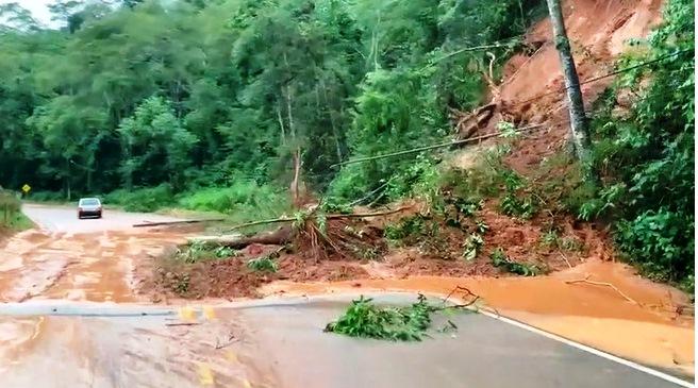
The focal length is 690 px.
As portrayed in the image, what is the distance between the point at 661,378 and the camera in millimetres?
7055

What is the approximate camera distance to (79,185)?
51469 mm

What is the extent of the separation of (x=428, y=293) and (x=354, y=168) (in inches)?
538

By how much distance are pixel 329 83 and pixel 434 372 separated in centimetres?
2541

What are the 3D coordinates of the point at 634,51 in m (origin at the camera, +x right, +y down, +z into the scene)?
(6.91, -3.45, 16.77)

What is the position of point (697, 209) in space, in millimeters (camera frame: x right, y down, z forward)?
(1782, 82, 3543)

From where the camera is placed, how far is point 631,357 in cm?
797

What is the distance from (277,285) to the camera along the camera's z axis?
13.5 metres

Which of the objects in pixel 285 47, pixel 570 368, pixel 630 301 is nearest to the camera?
pixel 570 368

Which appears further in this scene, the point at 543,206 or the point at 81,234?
the point at 81,234

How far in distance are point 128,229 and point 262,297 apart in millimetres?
16540

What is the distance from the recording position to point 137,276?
1432 centimetres

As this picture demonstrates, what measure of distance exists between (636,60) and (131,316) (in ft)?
38.6

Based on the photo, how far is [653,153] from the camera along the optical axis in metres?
14.6

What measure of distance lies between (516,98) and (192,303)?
44.7ft

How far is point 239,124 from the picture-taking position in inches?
1674

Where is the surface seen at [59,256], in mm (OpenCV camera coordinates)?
(-7428, 1608, 17750)

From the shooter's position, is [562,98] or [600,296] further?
[562,98]

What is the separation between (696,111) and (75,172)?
52479mm

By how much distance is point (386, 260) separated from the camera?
15.3 metres

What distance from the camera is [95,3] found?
55688mm

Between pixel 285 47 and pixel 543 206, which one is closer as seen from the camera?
pixel 543 206

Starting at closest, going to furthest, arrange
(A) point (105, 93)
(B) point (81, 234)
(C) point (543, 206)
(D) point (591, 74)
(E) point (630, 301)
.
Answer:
1. (E) point (630, 301)
2. (C) point (543, 206)
3. (D) point (591, 74)
4. (B) point (81, 234)
5. (A) point (105, 93)
